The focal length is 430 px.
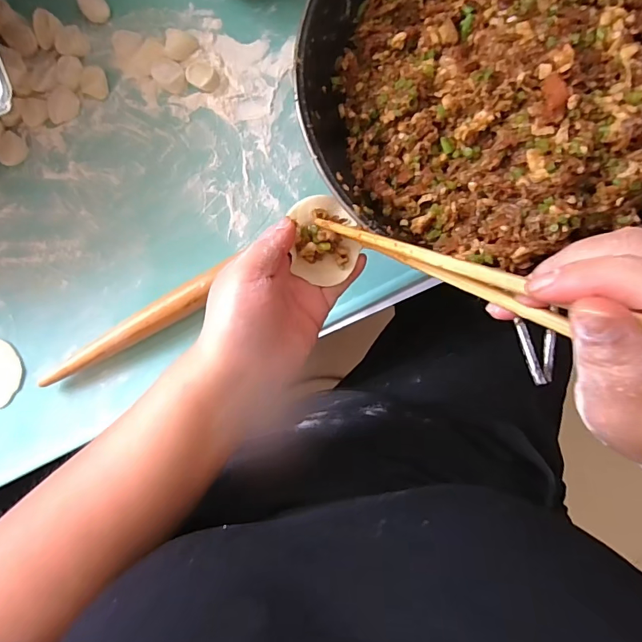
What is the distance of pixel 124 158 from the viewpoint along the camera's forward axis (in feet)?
1.273

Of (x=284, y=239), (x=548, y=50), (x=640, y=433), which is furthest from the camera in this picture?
(x=548, y=50)

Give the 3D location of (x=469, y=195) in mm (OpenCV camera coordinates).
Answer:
(113, -99, 336)

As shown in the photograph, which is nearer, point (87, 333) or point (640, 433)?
point (640, 433)

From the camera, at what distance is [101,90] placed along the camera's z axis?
382mm

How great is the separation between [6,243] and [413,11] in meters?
0.418

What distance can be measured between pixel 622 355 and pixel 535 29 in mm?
269

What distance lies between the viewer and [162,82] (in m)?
0.378

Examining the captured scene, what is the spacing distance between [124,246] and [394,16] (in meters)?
0.305

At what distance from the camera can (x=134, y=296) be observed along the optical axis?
391mm

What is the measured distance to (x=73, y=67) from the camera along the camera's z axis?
378mm

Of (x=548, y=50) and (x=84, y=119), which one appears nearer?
(x=548, y=50)

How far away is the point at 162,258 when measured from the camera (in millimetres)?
391

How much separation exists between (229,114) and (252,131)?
2.8cm

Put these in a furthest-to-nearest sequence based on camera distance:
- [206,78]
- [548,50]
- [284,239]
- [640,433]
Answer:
[206,78] > [548,50] > [284,239] > [640,433]

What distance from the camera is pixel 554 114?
291 mm

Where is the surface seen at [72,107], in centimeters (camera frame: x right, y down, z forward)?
(-23.9, -20.6, 38.4)

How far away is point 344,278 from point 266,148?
16.9 centimetres

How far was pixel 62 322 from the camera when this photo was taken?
0.387 meters

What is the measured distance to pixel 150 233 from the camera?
390 mm

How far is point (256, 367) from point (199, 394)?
1.40 inches

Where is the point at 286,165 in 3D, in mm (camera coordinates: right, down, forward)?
(-33, -145, 388)

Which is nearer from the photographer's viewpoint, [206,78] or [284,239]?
[284,239]
